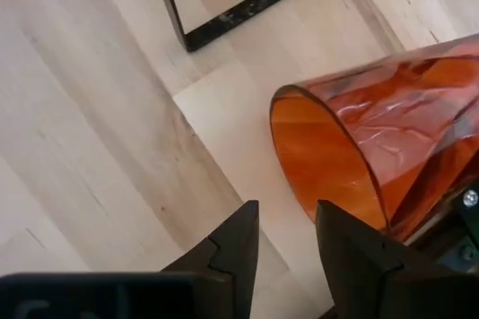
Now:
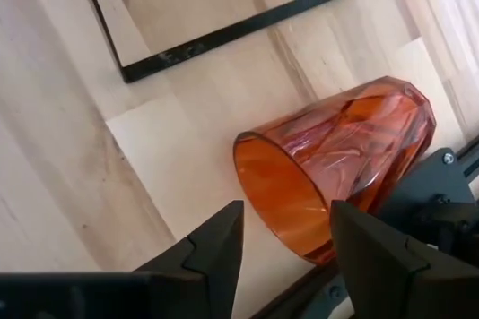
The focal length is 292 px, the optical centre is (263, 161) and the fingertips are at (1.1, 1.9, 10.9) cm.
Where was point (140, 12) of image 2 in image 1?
out of view
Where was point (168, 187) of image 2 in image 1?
[240, 162]
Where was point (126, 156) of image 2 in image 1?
[196, 132]
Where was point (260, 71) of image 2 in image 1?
[332, 21]
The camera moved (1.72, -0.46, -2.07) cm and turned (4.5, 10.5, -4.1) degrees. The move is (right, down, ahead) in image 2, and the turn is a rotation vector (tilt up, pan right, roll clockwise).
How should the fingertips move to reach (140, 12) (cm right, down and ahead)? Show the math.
Same point in image 1: out of view, so can't triangulate
Depth ≈ 19.0 cm
Right of the camera ≈ -8.1 cm
Down from the camera ≈ -9.9 cm
Offset = (right, down, depth) - fingertips = (-8.1, -9.9, 19.0) - (1.1, 1.9, 10.9) = (-9.2, -11.8, 8.1) cm
Would the fingertips close on that exact spot? no
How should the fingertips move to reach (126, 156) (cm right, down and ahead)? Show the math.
Same point in image 1: (196, 132)
Lens distortion: small, but there's too little parallax to triangulate reliably
Depth ≈ 18.5 cm
Right of the camera = (x - centre x) * depth / focal length = (126 - 263) * 18.5 / 292 = -8.7 cm
Down from the camera = (y - centre y) * depth / focal length = (156 - 161) * 18.5 / 292 = -0.3 cm
Offset = (right, down, depth) - fingertips = (-8.7, -0.3, 18.5) - (1.1, 1.9, 10.9) = (-9.8, -2.2, 7.6) cm
Would the fingertips close on that exact spot? no
